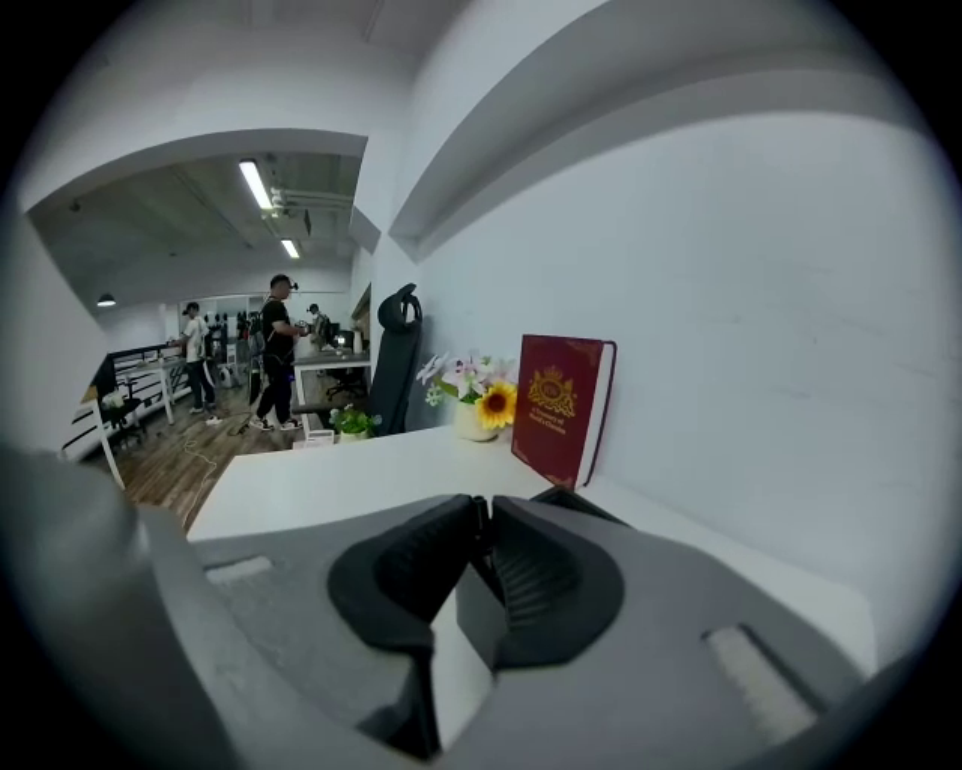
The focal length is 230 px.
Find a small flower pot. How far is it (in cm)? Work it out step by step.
Pixel: (469, 429)
Endpoints: (456, 409), (484, 441)
Span in the image = √((484 − 456)² + (441 − 409)²) = 43 px
Real span ≈ 8.6 cm
Distance = focal length × real span ÷ span in the image = 230 × 8.6 ÷ 43 = 46.0 cm
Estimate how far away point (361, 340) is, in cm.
228.2
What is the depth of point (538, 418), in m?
0.349
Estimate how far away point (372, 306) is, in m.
1.278
